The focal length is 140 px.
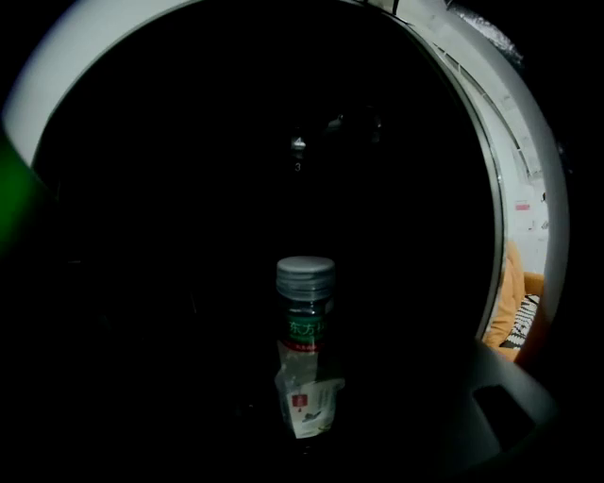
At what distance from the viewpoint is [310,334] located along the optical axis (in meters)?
0.08

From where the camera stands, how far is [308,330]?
8.2 cm

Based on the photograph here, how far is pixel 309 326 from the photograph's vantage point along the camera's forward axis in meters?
0.08

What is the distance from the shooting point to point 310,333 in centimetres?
8.2
